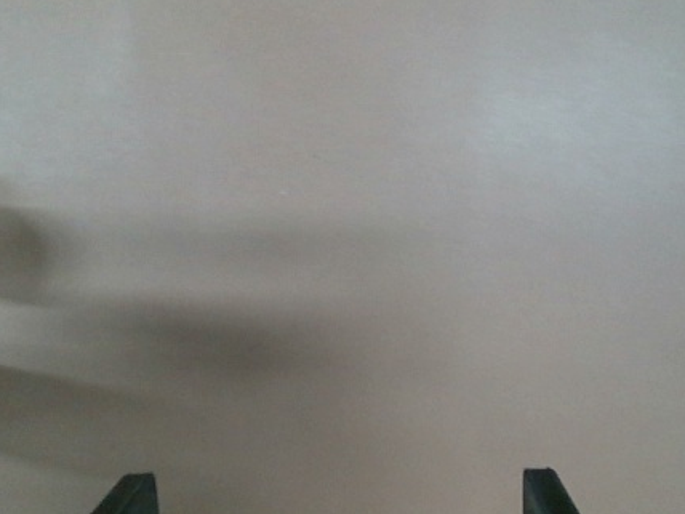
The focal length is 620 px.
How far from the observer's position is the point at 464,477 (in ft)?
1.714

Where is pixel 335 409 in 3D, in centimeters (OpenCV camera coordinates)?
(-0.5, 12.9, 52.7)

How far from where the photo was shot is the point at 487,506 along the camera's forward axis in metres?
0.524

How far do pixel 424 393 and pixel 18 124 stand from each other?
0.403 meters

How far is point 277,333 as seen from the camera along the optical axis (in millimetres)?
523

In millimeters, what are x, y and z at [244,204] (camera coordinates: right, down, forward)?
(-79, -43, 511)

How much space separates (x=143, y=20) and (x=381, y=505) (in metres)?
0.447

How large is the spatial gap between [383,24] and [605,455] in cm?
39.6

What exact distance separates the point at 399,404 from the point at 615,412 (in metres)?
0.180

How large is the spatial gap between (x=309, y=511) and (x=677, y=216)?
395 mm

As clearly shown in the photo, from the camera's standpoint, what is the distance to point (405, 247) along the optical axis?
50.1cm

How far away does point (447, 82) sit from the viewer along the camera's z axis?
47.9cm

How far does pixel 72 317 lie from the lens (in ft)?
1.778

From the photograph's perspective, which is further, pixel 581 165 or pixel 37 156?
pixel 37 156

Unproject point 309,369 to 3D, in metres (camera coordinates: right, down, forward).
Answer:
(-0.027, 0.094, 0.525)

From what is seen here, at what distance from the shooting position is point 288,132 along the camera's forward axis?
0.499 metres

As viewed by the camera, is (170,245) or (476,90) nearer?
(476,90)

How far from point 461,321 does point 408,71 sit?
8.04 inches

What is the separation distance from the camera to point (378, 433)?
0.526 m

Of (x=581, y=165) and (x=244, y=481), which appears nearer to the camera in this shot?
(x=581, y=165)

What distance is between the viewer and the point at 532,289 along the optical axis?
1.619ft
